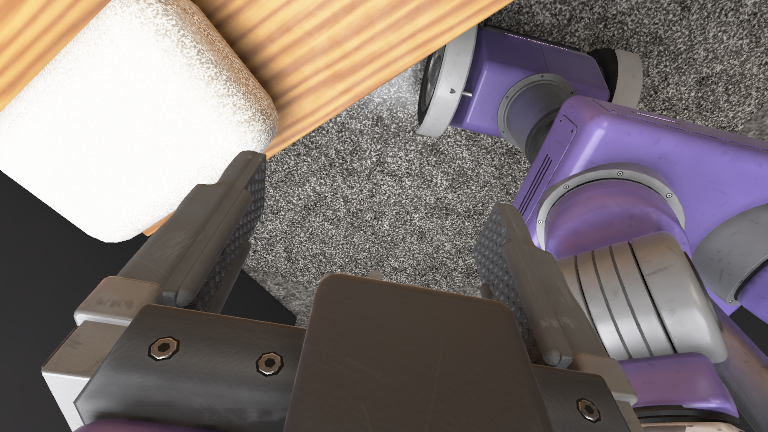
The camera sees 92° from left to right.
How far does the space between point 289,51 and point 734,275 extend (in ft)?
2.17

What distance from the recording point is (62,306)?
108.3 cm

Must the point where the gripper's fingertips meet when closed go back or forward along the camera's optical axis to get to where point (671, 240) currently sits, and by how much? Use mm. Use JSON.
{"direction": "forward", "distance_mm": 139}

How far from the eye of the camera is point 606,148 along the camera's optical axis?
0.42 m

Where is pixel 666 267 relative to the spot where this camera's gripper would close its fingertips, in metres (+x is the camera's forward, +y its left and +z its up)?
(0.125, -0.219, -0.044)

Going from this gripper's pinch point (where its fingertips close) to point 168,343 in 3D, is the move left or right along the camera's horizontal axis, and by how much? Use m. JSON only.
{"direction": "left", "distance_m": 0.034}

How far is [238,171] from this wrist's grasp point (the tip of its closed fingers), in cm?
5.8

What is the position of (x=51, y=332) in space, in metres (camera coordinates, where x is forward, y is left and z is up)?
(1.033, 0.931, -0.326)

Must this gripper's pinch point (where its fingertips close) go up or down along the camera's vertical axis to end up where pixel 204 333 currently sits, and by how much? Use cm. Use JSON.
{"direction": "down", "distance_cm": 2.5}

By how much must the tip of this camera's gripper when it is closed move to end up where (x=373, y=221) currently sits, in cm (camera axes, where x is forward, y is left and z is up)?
(146.2, 4.4, -2.8)

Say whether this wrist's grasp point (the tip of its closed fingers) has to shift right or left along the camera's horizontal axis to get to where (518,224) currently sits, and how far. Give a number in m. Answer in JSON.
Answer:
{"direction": "right", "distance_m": 0.055}

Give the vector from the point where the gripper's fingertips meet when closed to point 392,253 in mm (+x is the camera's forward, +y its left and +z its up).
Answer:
(1566, -42, -179)

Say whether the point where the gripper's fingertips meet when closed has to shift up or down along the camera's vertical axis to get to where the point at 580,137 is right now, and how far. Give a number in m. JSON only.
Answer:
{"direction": "up", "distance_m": 0.086}

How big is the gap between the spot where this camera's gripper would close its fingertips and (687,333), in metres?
0.27

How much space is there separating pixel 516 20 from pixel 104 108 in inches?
45.28

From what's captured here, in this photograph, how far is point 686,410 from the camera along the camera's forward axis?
0.808 ft

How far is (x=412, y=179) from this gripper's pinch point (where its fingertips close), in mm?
1353

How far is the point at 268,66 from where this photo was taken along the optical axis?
21.65 inches

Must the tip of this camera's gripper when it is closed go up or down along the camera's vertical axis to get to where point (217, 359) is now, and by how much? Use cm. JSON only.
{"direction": "down", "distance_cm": 2.9}

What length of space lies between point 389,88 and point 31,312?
4.098 feet
